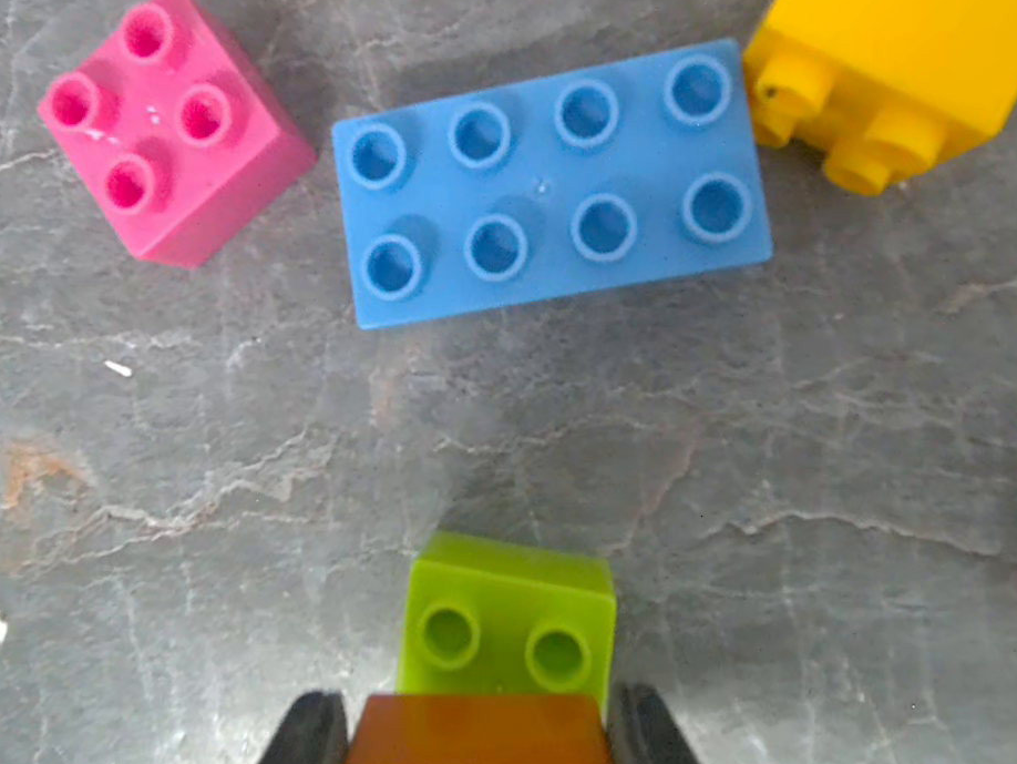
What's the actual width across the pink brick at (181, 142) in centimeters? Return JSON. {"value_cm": 3.2}
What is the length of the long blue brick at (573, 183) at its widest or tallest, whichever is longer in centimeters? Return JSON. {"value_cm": 6.4}
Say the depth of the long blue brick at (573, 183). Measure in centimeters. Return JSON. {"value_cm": 11.4}
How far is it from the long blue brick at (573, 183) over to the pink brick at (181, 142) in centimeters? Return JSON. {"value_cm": 6.5}
